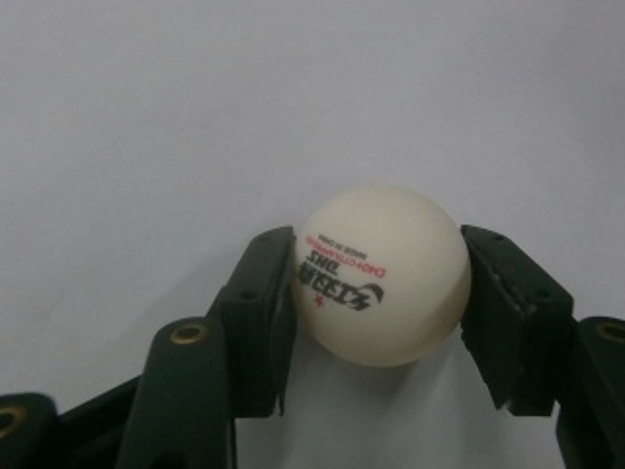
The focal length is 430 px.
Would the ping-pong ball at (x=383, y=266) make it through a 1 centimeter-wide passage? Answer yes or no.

no

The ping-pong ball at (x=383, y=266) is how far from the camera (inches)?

2.7

